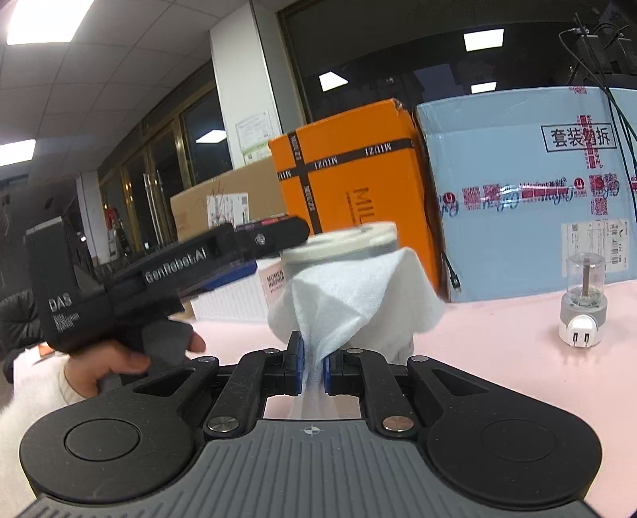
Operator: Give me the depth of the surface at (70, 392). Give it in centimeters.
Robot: roughly 13.4 cm
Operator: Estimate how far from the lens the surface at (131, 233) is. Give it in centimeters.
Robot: roughly 382.1 cm
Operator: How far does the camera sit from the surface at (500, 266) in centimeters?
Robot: roughly 34.9 cm
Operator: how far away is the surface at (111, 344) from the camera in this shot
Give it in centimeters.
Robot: roughly 14.9 cm
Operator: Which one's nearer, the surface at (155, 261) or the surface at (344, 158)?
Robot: the surface at (155, 261)
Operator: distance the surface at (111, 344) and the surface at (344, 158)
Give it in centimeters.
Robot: roughly 35.6 cm
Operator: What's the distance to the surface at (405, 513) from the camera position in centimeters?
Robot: roughly 3.2 cm
